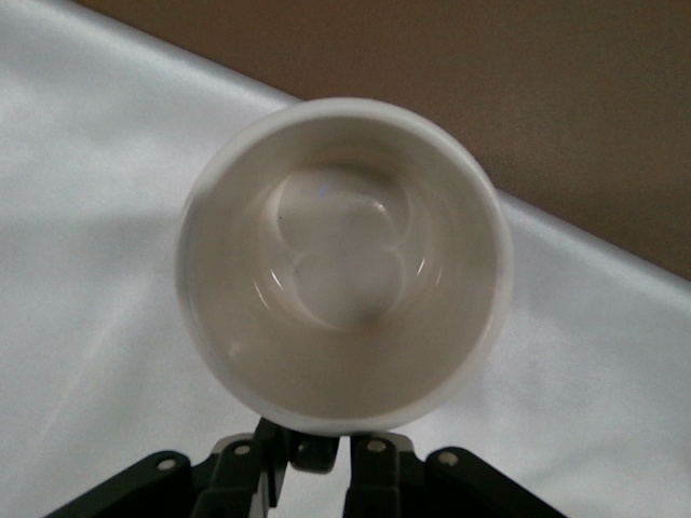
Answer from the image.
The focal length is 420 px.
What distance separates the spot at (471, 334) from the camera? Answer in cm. 16.7
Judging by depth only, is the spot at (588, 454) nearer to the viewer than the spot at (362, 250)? No.
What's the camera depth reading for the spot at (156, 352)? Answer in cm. 20.6
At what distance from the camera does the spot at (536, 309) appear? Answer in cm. 20.0
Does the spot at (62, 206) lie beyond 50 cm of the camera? No.
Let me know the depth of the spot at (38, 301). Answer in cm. 20.3
